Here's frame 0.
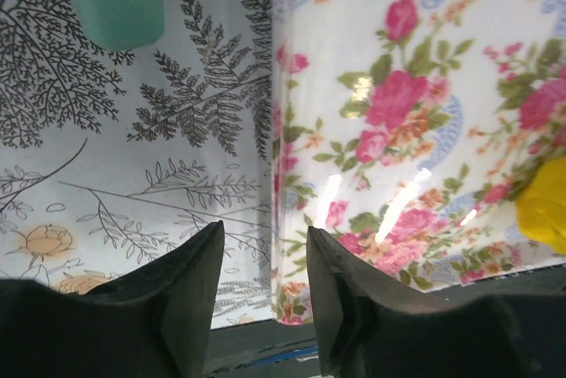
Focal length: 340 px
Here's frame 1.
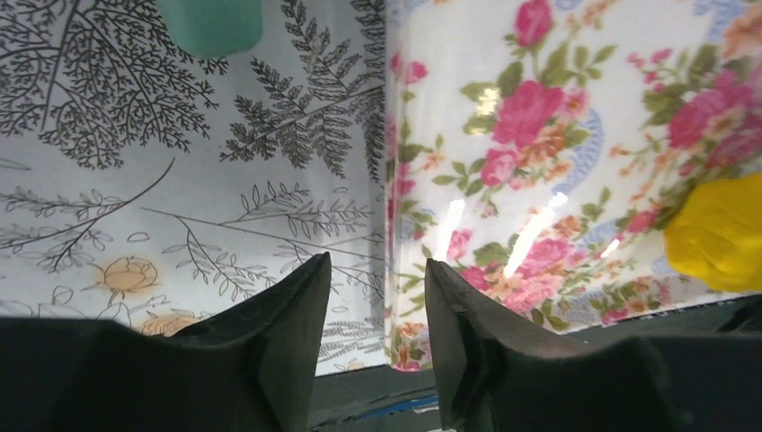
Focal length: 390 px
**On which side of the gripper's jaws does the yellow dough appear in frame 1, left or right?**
right

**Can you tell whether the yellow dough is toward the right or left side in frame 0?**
right

